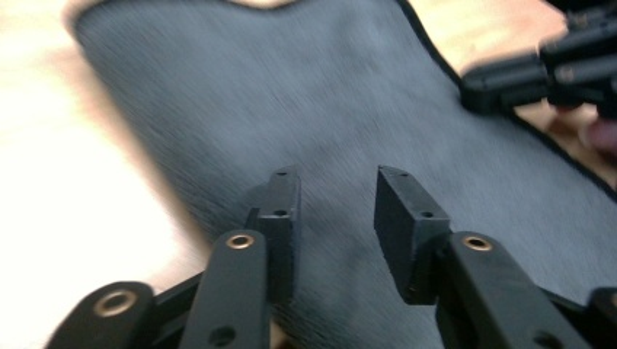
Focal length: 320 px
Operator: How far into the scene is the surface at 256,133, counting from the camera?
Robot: 0.120 m
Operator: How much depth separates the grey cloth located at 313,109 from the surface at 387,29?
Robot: 0.056 m
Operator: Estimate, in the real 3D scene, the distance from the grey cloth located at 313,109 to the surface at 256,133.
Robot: 0.038 m
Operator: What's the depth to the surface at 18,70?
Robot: 0.125 m
